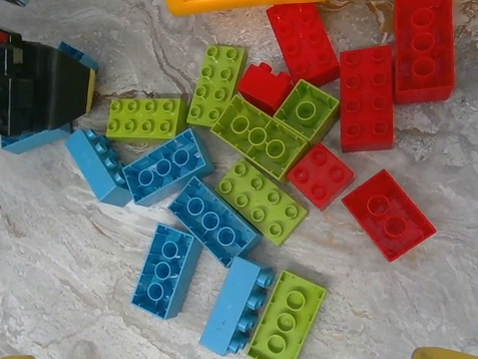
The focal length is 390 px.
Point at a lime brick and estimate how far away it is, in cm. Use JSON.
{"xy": [223, 61], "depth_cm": 29.8}
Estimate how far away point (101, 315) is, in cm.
32.4
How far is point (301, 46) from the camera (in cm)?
26.8
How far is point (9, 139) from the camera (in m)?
0.350
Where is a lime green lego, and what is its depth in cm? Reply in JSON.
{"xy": [297, 297], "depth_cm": 26.2}
